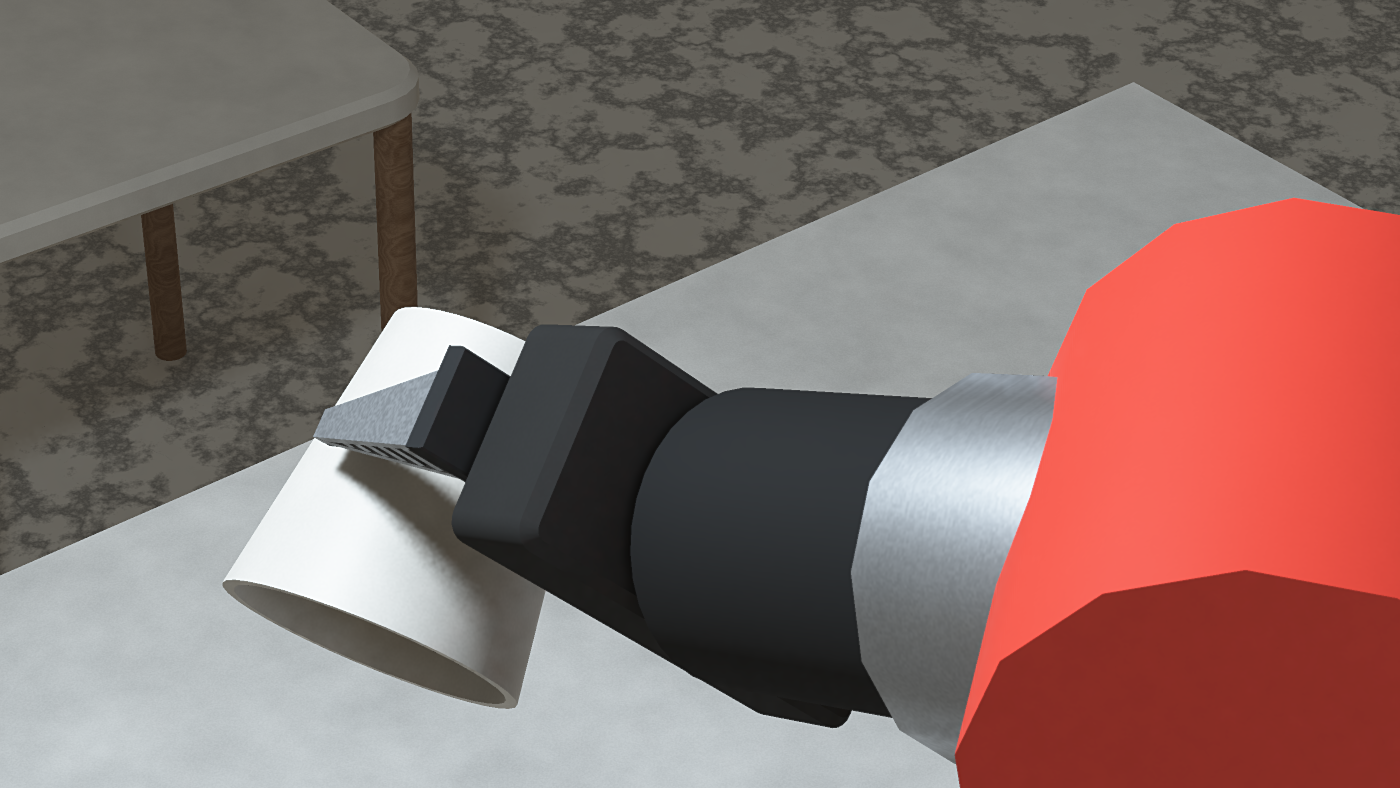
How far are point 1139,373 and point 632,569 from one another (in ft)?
0.45

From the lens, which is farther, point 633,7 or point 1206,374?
point 633,7

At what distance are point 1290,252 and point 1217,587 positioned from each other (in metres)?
0.09

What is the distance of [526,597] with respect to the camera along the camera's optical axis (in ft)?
2.13

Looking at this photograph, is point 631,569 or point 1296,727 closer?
point 1296,727

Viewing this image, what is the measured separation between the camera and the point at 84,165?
5.969 feet

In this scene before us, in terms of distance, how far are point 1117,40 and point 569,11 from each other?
598 mm

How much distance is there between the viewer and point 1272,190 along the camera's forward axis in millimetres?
1438

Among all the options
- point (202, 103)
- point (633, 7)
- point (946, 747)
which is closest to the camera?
point (946, 747)

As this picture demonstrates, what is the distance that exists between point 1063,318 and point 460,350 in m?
0.80

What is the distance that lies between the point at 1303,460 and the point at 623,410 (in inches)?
6.87

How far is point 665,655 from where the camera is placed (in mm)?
602

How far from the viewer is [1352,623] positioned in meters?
0.41

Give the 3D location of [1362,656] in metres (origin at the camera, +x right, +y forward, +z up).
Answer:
(0.100, 0.410, -0.040)

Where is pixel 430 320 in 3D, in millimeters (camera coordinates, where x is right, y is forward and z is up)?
(-65, 658, 18)

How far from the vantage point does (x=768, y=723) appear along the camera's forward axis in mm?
1096

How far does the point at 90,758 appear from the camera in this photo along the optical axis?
1.07m

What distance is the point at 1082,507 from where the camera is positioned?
44.3cm

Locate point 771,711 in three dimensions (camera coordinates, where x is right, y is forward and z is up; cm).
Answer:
(1.6, 61.8, -7.2)

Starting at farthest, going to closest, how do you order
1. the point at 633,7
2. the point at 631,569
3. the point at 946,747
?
the point at 633,7 → the point at 631,569 → the point at 946,747

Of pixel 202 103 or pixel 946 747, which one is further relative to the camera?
pixel 202 103

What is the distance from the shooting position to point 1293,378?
1.462 ft

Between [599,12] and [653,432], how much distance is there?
96.09 inches
